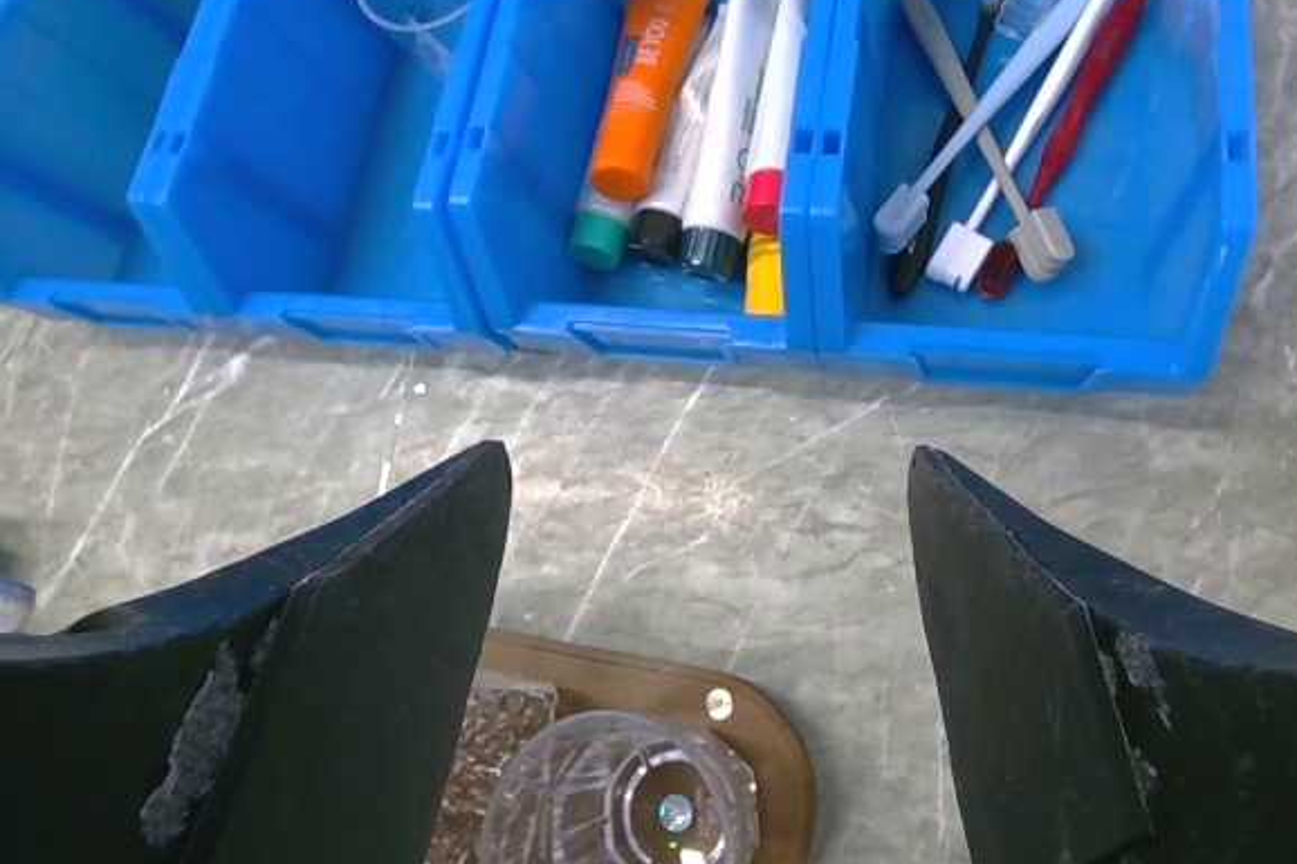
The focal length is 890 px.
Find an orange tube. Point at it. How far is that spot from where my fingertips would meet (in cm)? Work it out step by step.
Where the fingertips would meet: at (703, 468), depth: about 14.9 cm
Orange tube: at (665, 10), depth: about 47.6 cm
Forward = object depth - fingertip depth = 47.6 - 14.9 = 32.7 cm
Right of the fingertips: about -3.2 cm
Down from the fingertips: about -20.7 cm
Distance = sqrt(forward^2 + right^2 + down^2) = sqrt(32.7^2 + (-3.2)^2 + (-20.7)^2) = 38.8 cm
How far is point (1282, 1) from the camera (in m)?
0.43
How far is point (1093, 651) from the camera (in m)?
0.07
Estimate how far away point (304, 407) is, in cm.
48.3
